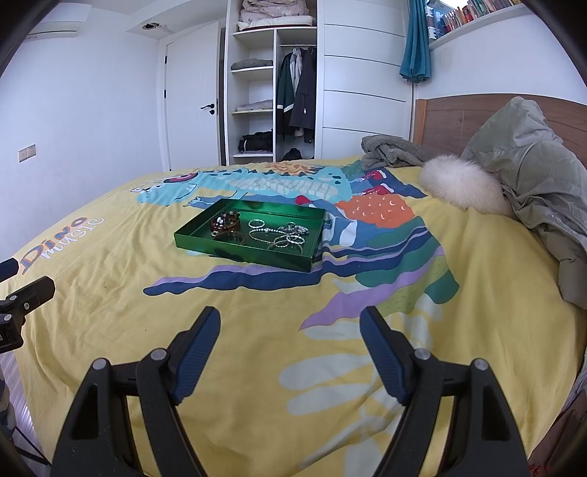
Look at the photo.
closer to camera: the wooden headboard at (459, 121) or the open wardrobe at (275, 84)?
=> The wooden headboard
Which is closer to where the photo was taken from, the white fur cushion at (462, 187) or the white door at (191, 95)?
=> The white fur cushion
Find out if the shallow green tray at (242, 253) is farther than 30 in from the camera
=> No
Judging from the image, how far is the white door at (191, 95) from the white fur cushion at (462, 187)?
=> 96.9 in
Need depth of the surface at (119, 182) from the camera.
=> 67.2 in
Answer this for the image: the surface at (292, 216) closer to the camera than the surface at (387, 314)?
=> No
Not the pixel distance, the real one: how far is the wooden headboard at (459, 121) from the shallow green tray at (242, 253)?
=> 43.0 in
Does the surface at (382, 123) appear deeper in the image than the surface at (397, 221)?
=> Yes
